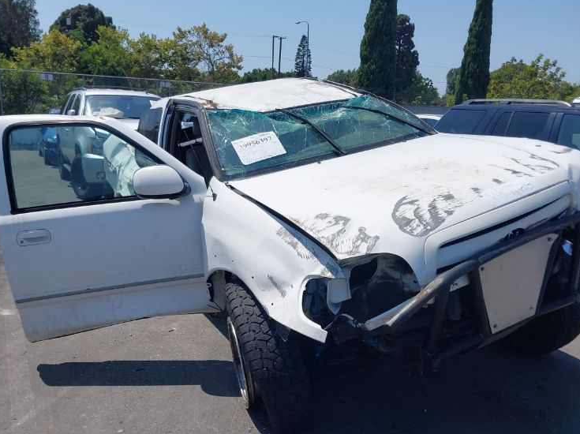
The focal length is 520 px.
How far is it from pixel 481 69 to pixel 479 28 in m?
2.55

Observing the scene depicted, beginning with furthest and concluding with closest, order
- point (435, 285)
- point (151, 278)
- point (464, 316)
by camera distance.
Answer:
point (151, 278)
point (464, 316)
point (435, 285)

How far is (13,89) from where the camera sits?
1986cm

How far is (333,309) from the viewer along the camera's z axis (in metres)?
2.47

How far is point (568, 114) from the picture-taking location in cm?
648

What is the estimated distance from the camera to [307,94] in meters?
4.36

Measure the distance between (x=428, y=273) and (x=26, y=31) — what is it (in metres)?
72.8

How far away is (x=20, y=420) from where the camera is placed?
3269 millimetres

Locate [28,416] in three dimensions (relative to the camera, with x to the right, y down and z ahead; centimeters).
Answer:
(-168, 128, 332)

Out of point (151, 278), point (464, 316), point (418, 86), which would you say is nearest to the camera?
point (464, 316)

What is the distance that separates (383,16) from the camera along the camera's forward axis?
34303 millimetres

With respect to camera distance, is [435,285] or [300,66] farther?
[300,66]

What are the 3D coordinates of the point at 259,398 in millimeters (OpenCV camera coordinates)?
(-186, 1097, 3125)

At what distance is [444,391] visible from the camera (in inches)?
137

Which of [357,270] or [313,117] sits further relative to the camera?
[313,117]

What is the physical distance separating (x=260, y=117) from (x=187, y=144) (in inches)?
32.9

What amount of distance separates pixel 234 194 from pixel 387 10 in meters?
34.5

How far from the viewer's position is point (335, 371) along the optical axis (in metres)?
2.96

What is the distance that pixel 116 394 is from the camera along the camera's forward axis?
11.7 ft

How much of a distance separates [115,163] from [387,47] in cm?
3350

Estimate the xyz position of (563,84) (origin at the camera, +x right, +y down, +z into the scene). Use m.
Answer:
(15.10, -7.35, 29.17)

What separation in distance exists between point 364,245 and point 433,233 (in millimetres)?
311
